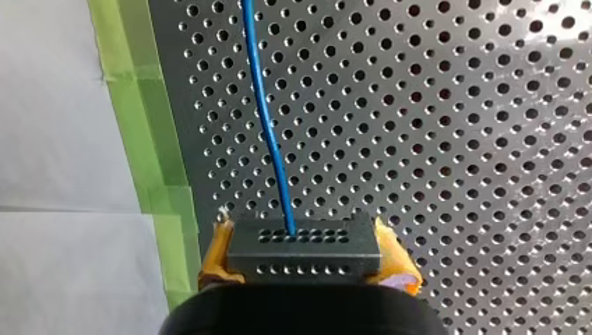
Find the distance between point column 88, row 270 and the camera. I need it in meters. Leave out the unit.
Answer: 0.421
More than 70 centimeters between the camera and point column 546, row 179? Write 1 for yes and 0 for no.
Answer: 0
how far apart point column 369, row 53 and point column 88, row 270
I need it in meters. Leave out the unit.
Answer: 0.338
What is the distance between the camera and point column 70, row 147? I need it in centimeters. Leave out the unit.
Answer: 37.2
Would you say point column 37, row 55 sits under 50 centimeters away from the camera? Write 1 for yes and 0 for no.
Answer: 1
